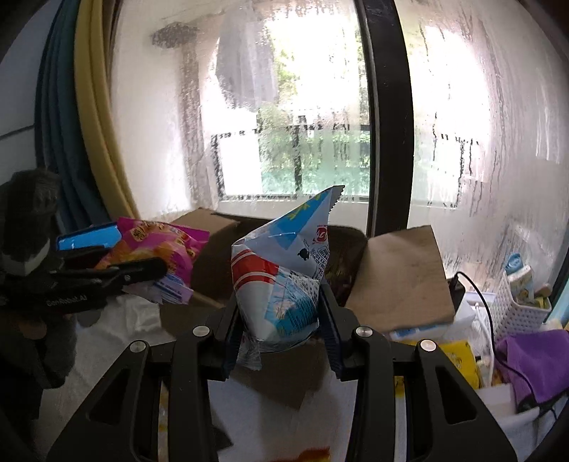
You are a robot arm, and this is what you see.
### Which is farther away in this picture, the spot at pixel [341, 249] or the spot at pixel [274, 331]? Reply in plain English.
The spot at pixel [341, 249] is the more distant one.

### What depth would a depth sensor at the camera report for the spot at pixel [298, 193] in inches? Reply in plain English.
Somewhere near 18.1 inches.

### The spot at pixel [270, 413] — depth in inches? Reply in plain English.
Roughly 8.3 inches from the viewpoint.

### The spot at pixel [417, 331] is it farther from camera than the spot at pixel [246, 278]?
Yes.

